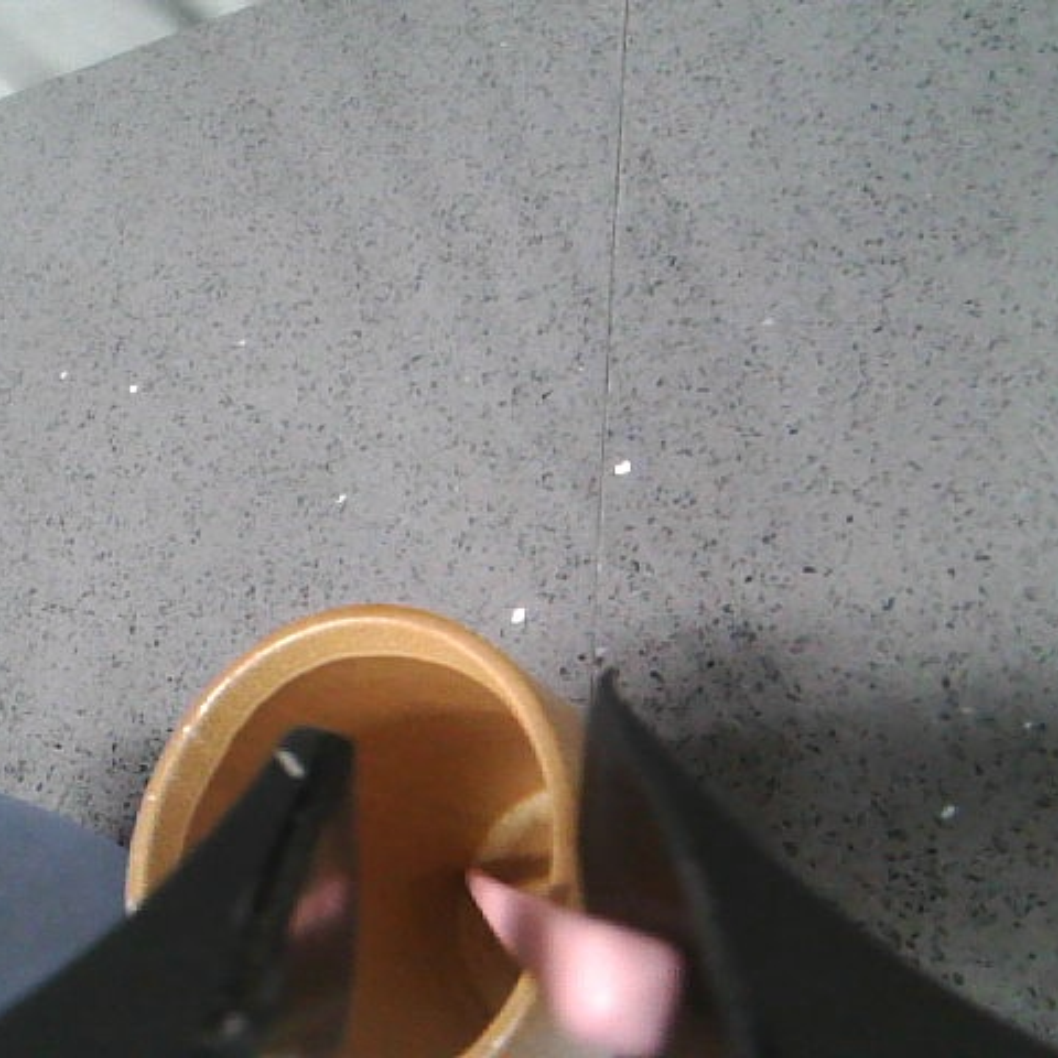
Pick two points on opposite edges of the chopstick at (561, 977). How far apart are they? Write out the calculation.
Physical size ~ 1.0 cm
Edges: (549, 1013), (585, 913)
Apparent size = sqrt((585 - 549)**2 + (1013 - 913)**2) = 106 px
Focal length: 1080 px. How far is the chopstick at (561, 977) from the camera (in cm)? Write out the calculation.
Depth = focal length * physical size / apparent size = 1080 * 1.0 / 106 = 10.2 cm
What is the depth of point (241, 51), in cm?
52.0
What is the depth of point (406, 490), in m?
0.365
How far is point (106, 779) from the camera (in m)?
0.372
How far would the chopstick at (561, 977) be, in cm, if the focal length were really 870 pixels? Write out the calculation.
Depth = focal length * physical size / apparent size = 870 * 1.0 / 106 = 8.2 cm
